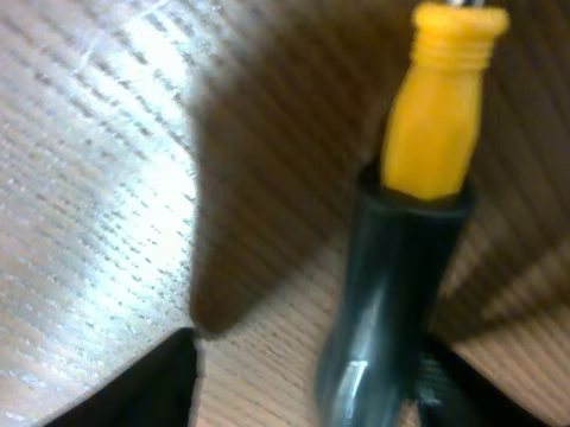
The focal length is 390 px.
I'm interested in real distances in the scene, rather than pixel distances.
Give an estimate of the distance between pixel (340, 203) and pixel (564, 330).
6.5 cm
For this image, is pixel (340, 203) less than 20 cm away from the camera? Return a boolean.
true
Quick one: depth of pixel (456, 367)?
7.0 cm
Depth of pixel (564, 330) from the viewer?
8.6 cm
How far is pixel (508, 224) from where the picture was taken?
7.0 cm
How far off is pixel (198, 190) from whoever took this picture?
7.3 cm
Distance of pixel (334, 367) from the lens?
9.1 cm
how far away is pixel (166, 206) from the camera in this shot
7.6 cm
